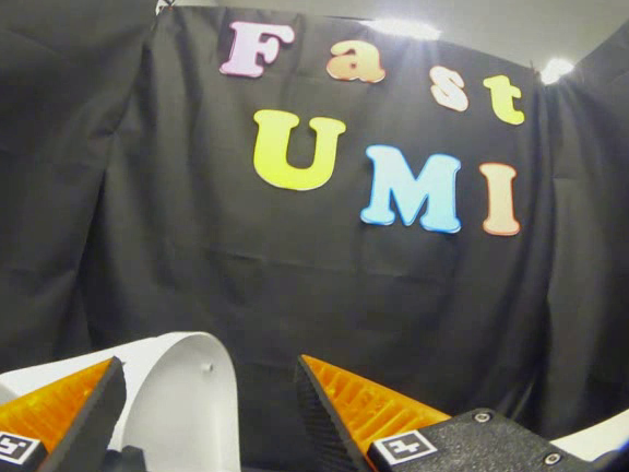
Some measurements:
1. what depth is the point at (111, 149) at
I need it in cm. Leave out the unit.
109.2
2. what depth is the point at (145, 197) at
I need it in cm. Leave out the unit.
109.6
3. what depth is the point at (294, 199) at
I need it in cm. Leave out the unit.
116.1
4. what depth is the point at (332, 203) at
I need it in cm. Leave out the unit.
116.5
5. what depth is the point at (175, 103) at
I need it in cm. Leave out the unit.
117.4
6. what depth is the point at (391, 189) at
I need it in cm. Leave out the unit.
118.8
